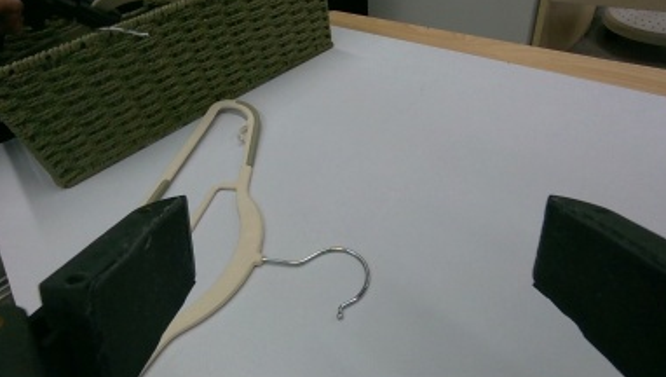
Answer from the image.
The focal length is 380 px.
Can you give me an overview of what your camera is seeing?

I see a pale tabletop with a cream clothes hanger lying on it, its silver hook pointing to the right. A green woven basket sits behind it at the upper left, and the two dark jaws of my gripper show at the left and right. A wooden edge runs along the far side of the table.

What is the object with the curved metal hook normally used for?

It is a hanger, normally used for hanging up clothes.

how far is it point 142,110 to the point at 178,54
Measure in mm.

69 mm

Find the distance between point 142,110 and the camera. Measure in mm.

386 mm

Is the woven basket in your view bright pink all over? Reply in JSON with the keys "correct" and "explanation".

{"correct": false, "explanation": "The woven basket is olive green, not bright pink."}

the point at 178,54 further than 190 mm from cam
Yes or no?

yes

